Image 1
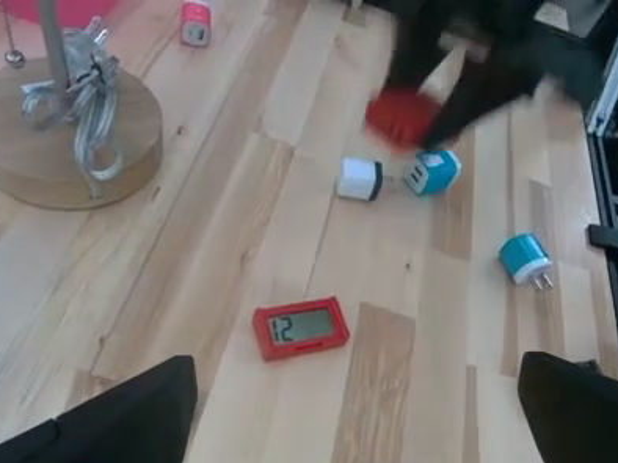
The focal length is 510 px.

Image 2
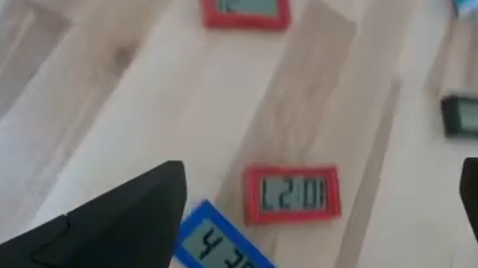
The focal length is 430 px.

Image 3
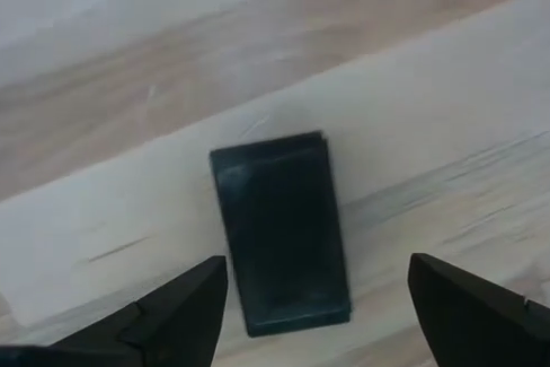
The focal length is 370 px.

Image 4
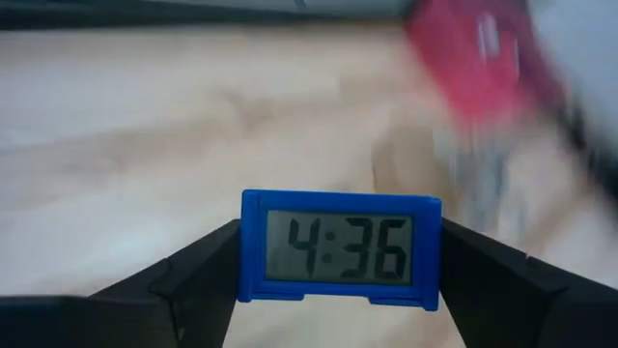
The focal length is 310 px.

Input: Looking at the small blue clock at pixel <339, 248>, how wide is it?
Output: Roughly 29 millimetres
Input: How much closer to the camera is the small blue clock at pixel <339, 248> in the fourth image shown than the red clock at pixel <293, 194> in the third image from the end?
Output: 193 millimetres
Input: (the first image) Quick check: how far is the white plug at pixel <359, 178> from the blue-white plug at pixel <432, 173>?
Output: Roughly 72 millimetres
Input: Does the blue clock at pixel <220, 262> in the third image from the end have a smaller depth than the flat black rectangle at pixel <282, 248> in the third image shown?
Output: No
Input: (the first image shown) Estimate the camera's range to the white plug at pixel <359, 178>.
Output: Roughly 443 millimetres
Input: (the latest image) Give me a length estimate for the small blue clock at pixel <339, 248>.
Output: Roughly 58 millimetres
